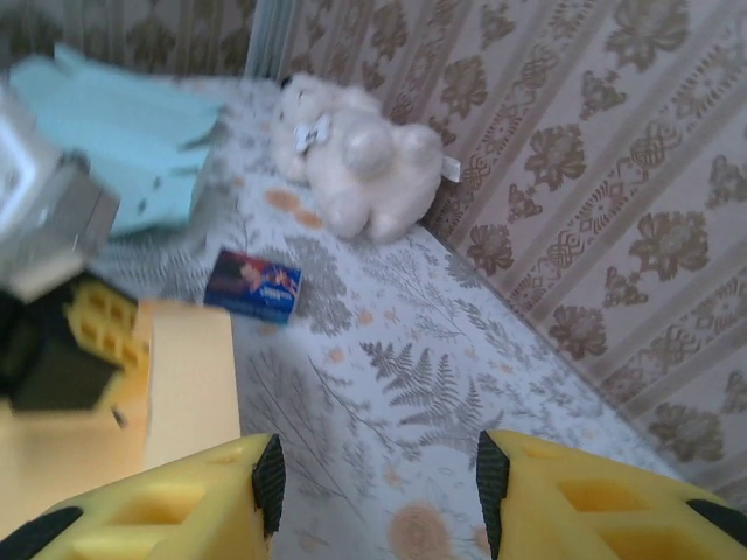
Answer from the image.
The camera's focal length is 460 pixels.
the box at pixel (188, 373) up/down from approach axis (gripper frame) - down 53 millimeters
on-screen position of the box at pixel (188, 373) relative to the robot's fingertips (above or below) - above
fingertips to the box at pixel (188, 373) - 141 millimeters
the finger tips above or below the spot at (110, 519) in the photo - above
